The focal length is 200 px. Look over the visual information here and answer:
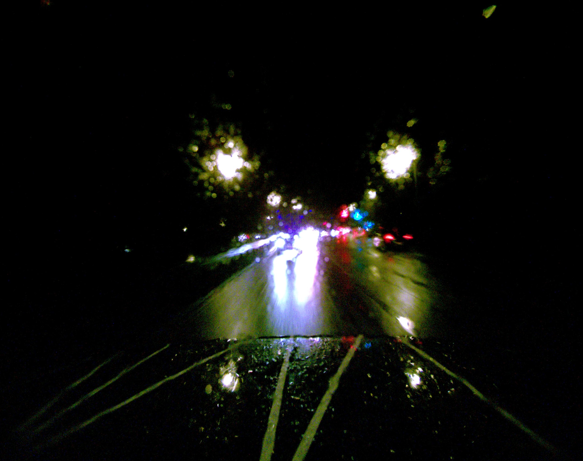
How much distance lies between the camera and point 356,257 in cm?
1210

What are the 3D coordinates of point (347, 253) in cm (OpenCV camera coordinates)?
(377, 142, 1397)

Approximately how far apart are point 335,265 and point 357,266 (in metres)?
0.93

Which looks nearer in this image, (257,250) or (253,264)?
(253,264)

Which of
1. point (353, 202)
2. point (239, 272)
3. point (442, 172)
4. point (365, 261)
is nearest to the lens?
point (239, 272)

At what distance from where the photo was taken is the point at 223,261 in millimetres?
7227

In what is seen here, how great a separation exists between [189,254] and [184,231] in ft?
3.88

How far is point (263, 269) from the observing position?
891cm

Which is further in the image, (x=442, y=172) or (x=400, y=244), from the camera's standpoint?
(x=442, y=172)

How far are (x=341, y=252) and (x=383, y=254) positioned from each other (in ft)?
9.26

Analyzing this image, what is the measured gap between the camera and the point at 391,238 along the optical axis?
13.3m

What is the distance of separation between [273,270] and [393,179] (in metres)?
31.0

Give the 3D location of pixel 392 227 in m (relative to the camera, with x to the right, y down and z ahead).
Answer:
(18.29, -0.92, 37.45)

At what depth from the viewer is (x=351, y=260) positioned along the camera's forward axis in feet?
35.8

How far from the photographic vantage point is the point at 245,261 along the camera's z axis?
32.5 feet

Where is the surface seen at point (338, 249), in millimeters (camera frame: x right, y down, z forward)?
(3653, 1362, 16387)

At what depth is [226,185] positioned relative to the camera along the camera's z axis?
808 inches

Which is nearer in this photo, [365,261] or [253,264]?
[253,264]

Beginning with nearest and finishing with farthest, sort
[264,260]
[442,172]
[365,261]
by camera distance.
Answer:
[365,261]
[264,260]
[442,172]

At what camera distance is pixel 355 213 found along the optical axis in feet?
187

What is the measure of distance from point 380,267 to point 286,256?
627 cm

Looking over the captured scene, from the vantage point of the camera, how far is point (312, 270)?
8595mm

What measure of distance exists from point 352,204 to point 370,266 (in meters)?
50.8
